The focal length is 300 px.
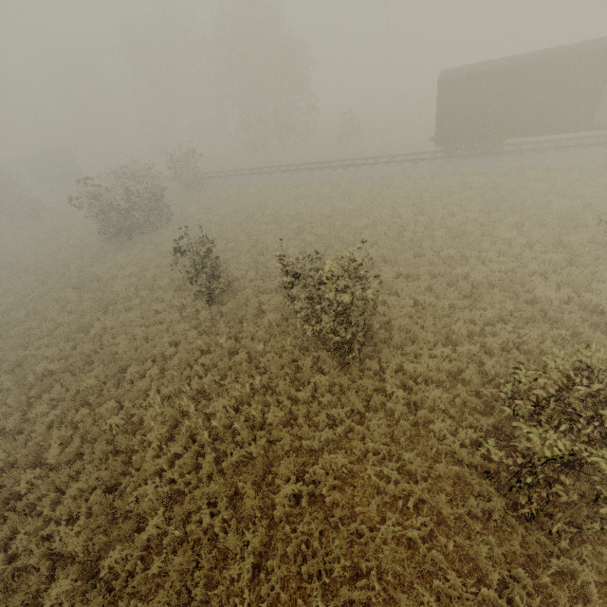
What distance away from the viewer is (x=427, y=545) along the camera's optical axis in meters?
5.90

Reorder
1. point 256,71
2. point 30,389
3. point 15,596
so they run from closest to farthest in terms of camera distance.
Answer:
point 15,596, point 30,389, point 256,71

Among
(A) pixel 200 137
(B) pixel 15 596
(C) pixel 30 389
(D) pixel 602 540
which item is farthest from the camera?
(A) pixel 200 137

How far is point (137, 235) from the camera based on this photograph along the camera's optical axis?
22.5 m

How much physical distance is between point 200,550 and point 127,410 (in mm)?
5139

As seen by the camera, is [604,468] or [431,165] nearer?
[604,468]

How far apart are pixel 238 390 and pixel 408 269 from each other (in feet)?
27.3

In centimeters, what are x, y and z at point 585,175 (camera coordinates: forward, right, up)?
(1573, 1462, 661)

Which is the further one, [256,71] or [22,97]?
[22,97]

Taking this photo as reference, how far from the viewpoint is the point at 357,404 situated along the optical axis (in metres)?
8.32

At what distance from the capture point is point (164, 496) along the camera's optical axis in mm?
7695

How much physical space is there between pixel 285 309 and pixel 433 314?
5.35 meters

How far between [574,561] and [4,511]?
13025 mm

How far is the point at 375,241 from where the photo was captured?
50.9ft

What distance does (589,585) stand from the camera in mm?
4898

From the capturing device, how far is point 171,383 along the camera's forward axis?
10070 millimetres

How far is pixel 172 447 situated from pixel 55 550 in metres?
3.12

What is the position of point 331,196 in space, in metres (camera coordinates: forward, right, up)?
(21.53, 1.98, 7.57)

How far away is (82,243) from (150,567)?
24.2 meters

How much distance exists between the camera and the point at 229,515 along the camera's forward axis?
23.2 feet

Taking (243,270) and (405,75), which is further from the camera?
(405,75)
